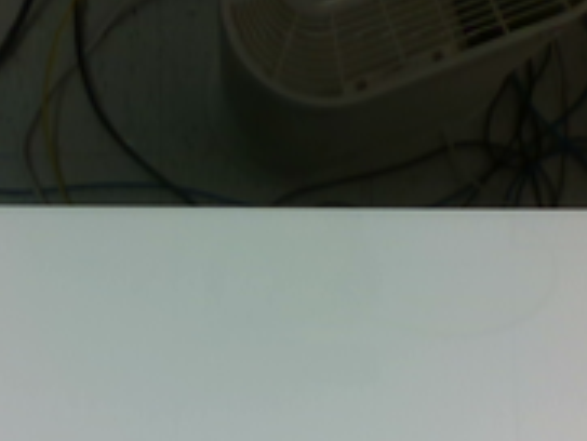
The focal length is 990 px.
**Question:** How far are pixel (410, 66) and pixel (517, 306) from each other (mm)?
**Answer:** Around 577 mm.

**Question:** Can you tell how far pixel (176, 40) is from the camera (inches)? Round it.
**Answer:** Close to 56 in.

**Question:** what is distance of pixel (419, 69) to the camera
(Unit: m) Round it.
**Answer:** It's 1.00 m away.

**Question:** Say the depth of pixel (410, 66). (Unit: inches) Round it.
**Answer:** Somewhere near 39 in.

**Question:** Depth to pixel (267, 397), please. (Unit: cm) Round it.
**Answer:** The depth is 45 cm.

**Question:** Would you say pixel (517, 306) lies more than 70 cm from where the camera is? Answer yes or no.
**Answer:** No

